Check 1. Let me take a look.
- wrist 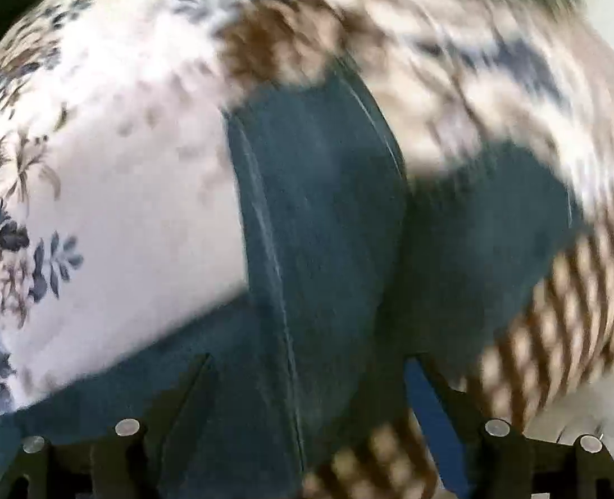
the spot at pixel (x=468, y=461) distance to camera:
6.3 centimeters.
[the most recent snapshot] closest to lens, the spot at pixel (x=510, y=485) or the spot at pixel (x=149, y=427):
The spot at pixel (x=510, y=485).
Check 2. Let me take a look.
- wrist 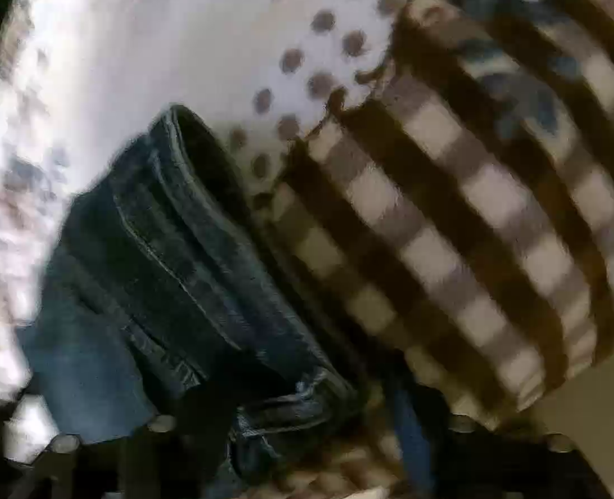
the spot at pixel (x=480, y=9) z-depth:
10.4 centimeters.
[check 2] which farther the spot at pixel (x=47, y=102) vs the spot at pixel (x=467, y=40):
The spot at pixel (x=47, y=102).
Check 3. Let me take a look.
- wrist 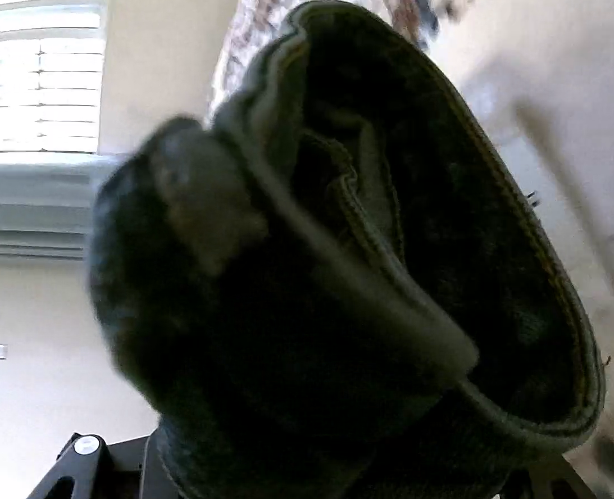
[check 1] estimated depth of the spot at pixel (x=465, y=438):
7.0 centimeters.
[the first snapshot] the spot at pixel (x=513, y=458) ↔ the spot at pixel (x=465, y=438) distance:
1.4 centimeters.
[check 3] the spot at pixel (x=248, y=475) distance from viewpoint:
5.3 centimeters.
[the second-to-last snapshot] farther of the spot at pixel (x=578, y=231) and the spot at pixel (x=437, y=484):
The spot at pixel (x=578, y=231).
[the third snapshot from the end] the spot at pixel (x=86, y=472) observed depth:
5.7 centimeters.
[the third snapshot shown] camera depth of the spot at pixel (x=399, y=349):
5.1 centimeters.
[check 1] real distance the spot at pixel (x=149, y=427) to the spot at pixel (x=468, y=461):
8.0 centimeters.
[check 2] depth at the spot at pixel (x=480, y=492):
5.1 centimeters.
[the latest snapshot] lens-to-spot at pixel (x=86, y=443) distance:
6.9 centimeters.
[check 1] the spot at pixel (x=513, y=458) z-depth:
5.8 centimeters.
